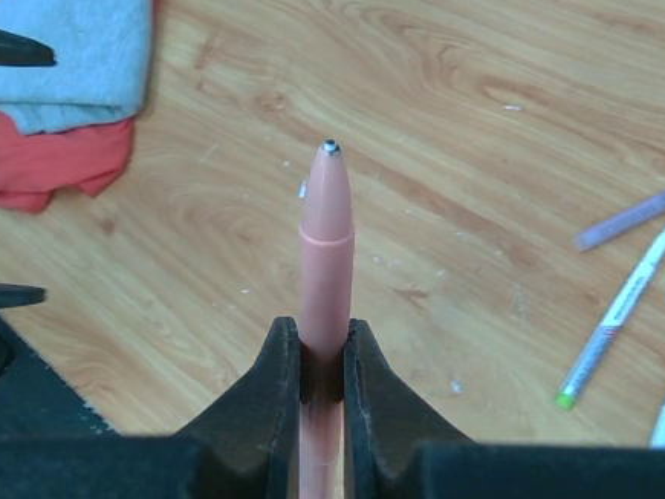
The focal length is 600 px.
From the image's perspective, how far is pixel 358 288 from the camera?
1.352ft

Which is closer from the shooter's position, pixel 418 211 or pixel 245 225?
pixel 418 211

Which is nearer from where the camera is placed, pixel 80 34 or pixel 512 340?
pixel 512 340

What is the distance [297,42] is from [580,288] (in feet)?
0.96

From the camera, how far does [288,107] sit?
472mm

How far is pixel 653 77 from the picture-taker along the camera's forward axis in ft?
1.29

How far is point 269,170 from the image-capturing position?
461 millimetres

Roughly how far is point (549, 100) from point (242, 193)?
234 millimetres

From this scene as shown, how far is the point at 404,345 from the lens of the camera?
0.39 m

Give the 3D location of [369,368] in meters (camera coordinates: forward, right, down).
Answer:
(0.108, 0.007, 0.021)

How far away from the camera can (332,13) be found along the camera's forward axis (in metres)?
0.49

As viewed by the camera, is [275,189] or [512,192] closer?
[512,192]

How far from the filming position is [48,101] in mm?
500

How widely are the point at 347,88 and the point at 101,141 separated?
0.702 feet

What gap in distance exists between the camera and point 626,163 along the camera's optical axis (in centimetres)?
38.2

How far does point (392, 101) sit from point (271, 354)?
360mm

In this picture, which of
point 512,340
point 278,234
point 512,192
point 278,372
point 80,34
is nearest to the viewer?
point 278,372

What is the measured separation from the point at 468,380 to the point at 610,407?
3.25 inches

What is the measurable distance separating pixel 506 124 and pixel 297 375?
353 millimetres

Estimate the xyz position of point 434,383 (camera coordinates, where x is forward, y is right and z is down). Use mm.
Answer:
(379, 65, 85)

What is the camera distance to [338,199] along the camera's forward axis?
105 mm

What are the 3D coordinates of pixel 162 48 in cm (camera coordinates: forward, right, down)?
(53.1, -15.2, -18.0)

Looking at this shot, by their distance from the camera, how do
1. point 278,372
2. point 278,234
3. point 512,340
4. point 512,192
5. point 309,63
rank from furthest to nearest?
point 309,63 > point 278,234 > point 512,192 > point 512,340 > point 278,372
